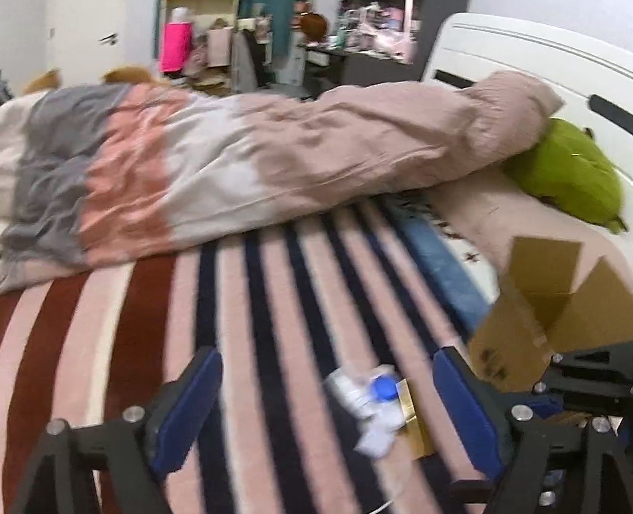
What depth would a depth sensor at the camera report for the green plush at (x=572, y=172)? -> ~19.5 in
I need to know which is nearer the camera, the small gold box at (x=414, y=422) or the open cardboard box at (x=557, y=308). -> the small gold box
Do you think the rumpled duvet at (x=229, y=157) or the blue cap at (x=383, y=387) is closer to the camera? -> the blue cap
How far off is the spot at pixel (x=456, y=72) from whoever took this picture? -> ~41.8 in
